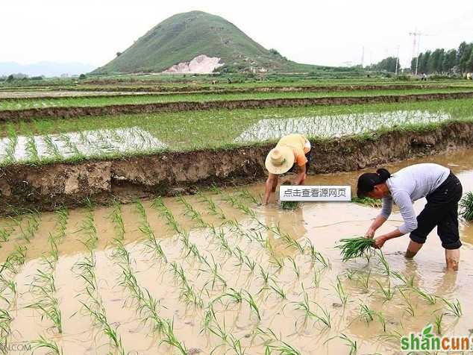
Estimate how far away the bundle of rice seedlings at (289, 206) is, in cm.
519.9
